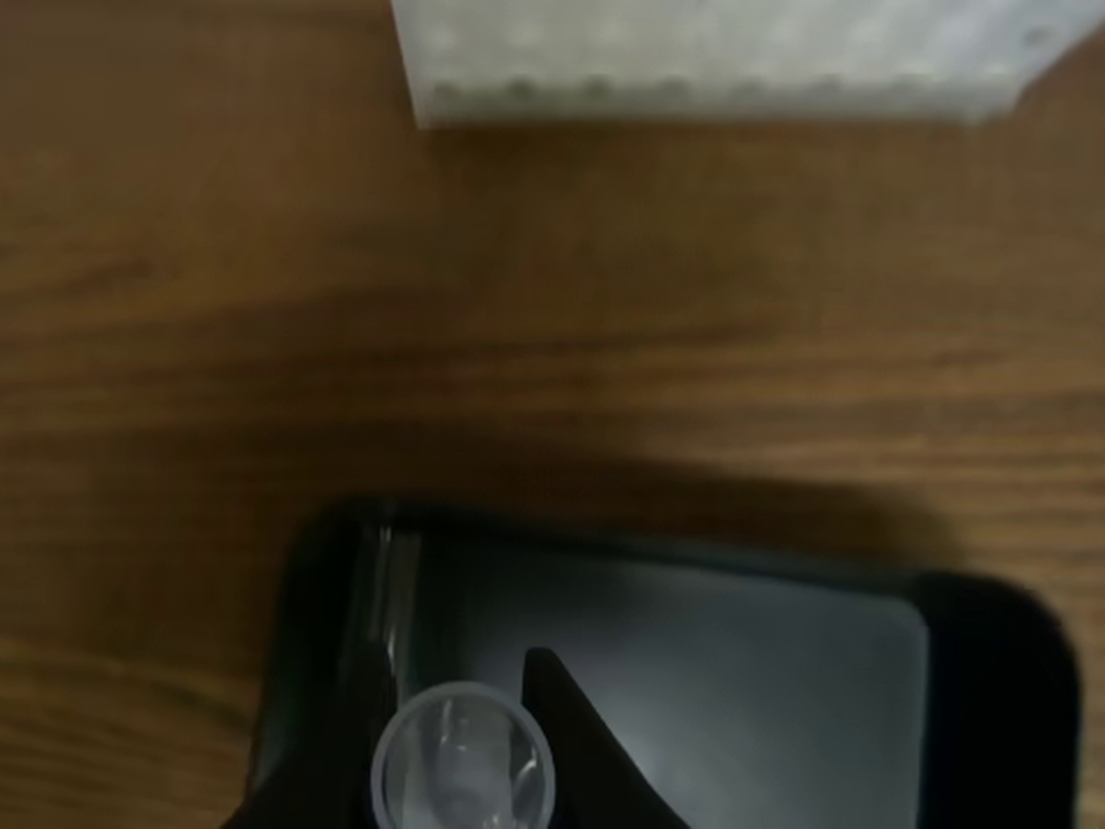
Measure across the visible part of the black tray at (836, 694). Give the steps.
Real size: about 18.8 cm
Edge pixels: (277, 639), (1078, 710)
Size in pixels = sqrt((1078 - 277)^2 + (710 - 639)^2) = 804 px
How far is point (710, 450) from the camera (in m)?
0.221
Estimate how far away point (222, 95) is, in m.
0.246
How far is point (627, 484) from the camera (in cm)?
22.0
